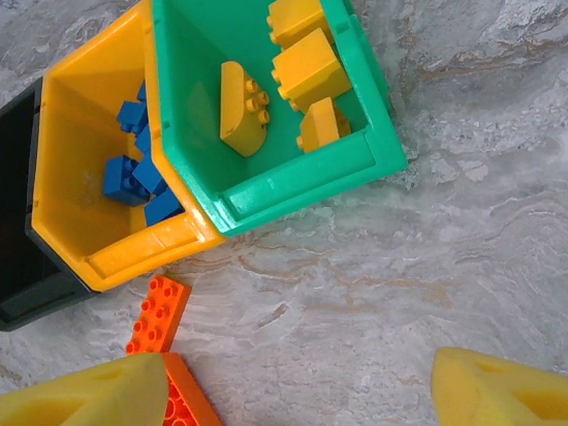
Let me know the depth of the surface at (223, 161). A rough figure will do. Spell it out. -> twenty-seven centimetres
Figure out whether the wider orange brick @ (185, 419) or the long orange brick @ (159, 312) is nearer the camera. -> the wider orange brick
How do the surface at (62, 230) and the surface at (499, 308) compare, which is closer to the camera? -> the surface at (499, 308)
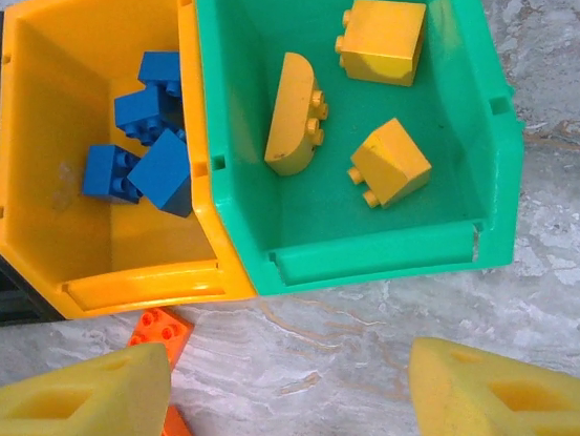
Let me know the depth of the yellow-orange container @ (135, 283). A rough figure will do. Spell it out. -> twenty-two centimetres
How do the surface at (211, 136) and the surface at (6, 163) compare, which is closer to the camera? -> the surface at (211, 136)
